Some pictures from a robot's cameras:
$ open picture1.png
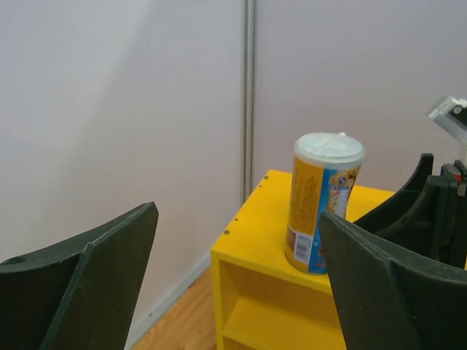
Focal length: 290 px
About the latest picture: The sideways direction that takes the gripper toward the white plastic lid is right.
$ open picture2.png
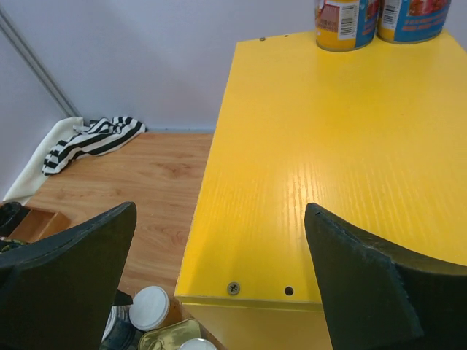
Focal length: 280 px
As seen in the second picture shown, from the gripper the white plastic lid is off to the left.
